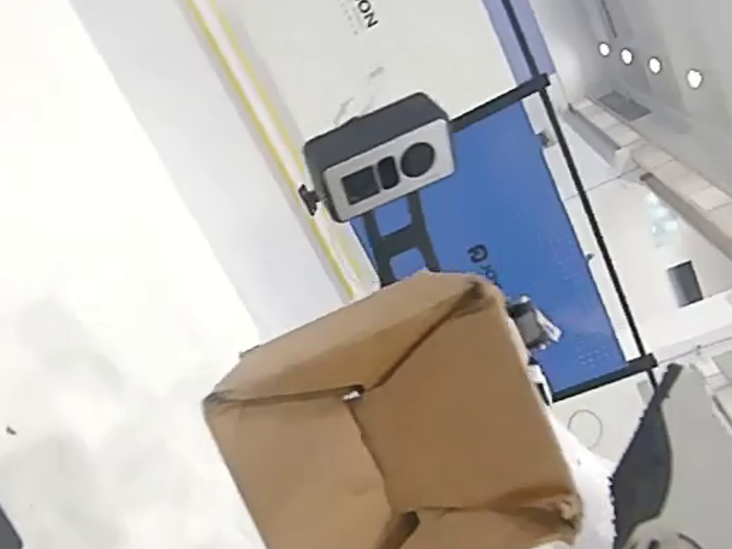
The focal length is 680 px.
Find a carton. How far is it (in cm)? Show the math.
Location: (390, 454)
Edge pixels: (251, 514), (536, 388)
Span in the image = sqrt((536 - 251)**2 + (514 - 388)**2) = 312 px
Real span ~ 8.5 cm
Depth = focal length * real span / span in the image = 680 * 8.5 / 312 = 18.5 cm
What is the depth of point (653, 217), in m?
6.83
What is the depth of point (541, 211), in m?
3.05
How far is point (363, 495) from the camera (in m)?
0.20
